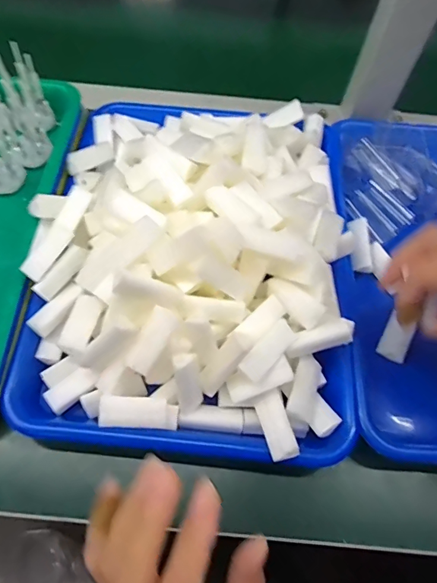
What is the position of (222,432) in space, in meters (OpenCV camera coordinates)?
(0.002, 0.100, 0.309)

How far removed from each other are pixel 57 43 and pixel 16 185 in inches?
33.60

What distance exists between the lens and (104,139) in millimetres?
415

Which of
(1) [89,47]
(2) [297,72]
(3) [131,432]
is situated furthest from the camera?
(2) [297,72]

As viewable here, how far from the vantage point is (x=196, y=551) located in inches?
7.91

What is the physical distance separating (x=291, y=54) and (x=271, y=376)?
1.28 meters

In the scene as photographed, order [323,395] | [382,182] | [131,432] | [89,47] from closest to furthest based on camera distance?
1. [131,432]
2. [323,395]
3. [382,182]
4. [89,47]

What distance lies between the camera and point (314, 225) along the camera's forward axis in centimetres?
34.2

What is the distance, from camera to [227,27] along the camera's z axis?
4.237ft

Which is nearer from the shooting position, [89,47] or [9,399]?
[9,399]

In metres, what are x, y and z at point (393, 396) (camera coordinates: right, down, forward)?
(0.138, 0.083, 0.348)

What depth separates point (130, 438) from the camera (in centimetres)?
29.2

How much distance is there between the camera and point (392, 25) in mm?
401

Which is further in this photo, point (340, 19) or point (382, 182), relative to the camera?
point (340, 19)

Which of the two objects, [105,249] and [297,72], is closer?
[105,249]

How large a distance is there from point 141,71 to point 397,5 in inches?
40.57

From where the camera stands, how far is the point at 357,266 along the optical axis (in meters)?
0.38

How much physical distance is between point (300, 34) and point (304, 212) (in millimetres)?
1155

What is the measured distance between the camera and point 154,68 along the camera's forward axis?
1270 mm

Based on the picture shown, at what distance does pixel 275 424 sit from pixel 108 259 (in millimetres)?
171

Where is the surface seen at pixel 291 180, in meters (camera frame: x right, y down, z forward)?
(0.060, -0.091, 0.359)

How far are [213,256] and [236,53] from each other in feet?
4.16

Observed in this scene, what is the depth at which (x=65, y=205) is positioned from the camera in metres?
0.34
